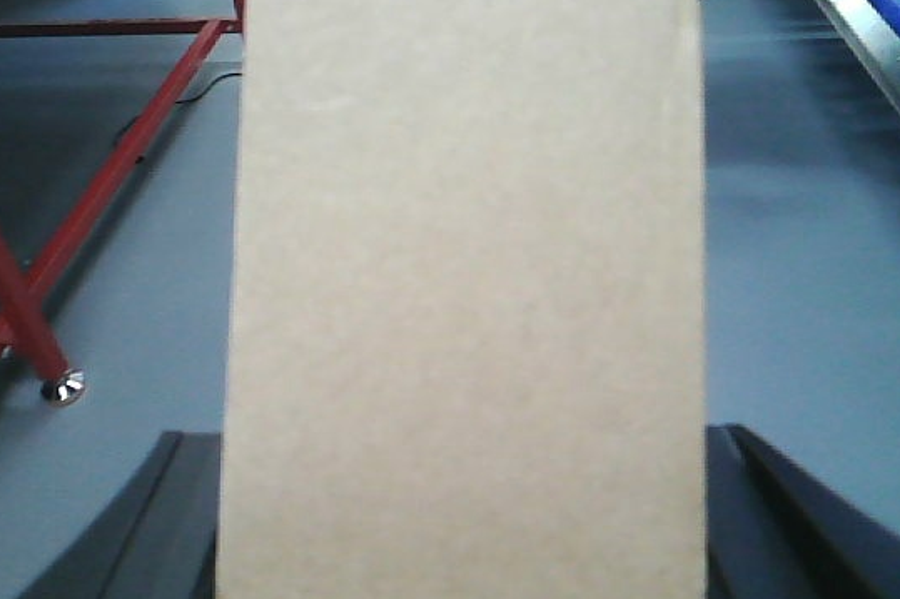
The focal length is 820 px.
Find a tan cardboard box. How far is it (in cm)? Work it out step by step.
Pixel: (465, 267)
Edges: (232, 285), (703, 285)
Apparent span = 703 - 232 = 471 px
Physical span: about 4.7 cm
Depth = focal length * physical span / apparent span = 820 * 4.7 / 471 = 8.2 cm
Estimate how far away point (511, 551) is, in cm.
8.1
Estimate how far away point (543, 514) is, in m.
0.081
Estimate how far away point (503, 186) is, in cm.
8.2
